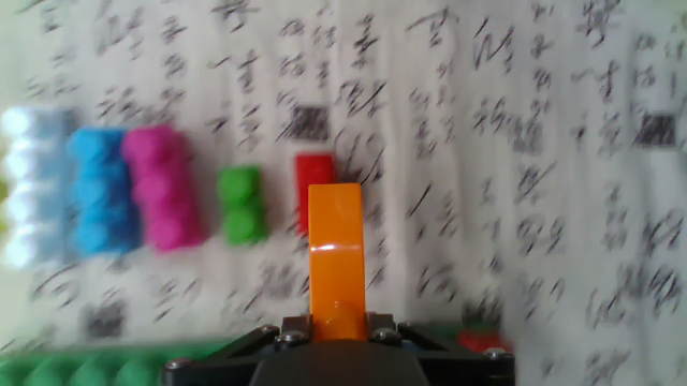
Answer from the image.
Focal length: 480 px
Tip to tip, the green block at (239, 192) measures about 5.8 centimeters.
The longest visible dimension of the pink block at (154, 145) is 8.8 centimeters.
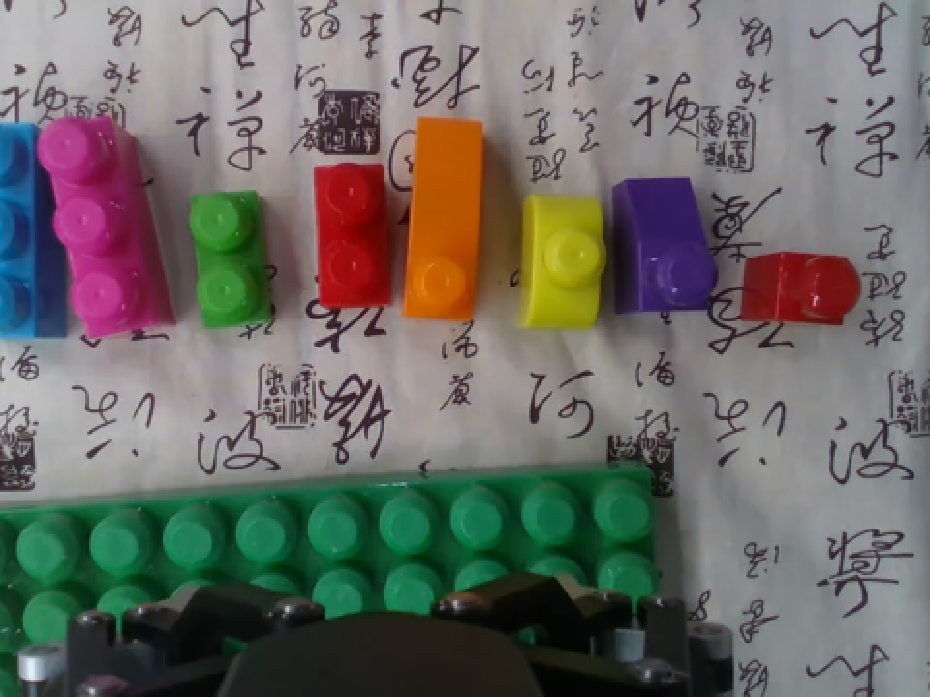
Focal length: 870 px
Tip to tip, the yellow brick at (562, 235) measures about 5.8 centimeters.
